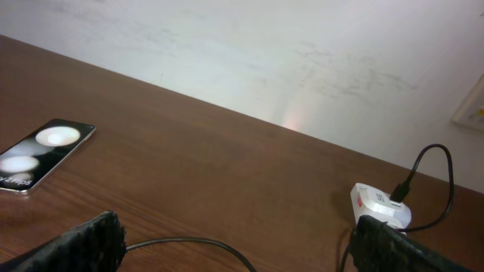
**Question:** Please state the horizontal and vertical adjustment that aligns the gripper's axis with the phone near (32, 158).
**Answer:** 28.0 centimetres left, then 9.3 centimetres down

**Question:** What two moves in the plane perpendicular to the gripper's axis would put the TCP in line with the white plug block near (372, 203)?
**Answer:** 18.1 centimetres right, then 15.4 centimetres down

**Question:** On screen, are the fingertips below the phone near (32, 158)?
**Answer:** yes

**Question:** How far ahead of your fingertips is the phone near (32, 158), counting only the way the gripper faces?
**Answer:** approximately 21.1 centimetres

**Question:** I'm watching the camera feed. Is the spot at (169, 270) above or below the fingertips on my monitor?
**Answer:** below

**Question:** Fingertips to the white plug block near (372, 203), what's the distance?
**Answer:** approximately 30.8 centimetres

